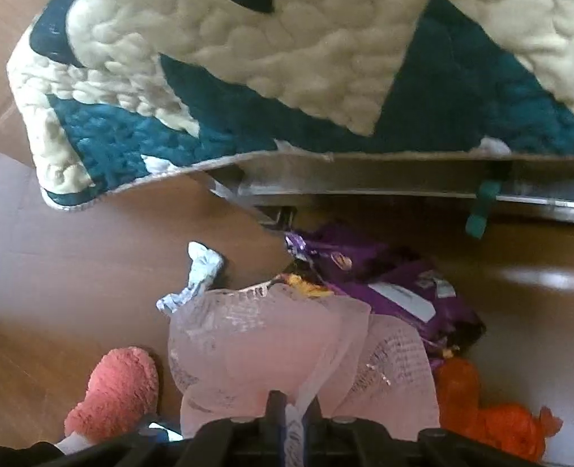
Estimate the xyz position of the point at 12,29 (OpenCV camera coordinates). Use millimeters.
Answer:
(-571, -460, 679)

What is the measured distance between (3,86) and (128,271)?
626 millimetres

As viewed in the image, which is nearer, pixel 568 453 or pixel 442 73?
pixel 442 73

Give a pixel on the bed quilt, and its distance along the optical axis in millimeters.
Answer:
(359, 41), 173 millimeters

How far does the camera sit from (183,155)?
344mm

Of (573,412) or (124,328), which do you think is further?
(124,328)

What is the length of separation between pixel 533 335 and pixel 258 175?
32.1 centimetres

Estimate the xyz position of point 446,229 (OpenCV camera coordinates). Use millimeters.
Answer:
(170, -8, 431)

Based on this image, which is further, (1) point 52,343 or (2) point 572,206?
(1) point 52,343

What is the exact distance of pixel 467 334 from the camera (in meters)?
0.358

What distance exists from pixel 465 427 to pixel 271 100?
11.82 inches

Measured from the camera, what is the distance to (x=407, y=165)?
35.6 cm

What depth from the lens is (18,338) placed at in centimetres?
87.8

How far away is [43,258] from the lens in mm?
920

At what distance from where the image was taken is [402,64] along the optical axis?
178 millimetres

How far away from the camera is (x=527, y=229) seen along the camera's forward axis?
38.5 cm

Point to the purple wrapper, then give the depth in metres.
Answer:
[393, 279], 0.378 metres

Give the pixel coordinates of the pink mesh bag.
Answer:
[297,347]

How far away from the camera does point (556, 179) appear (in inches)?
11.07

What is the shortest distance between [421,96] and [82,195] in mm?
319

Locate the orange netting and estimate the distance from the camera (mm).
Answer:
[501, 421], 300 mm
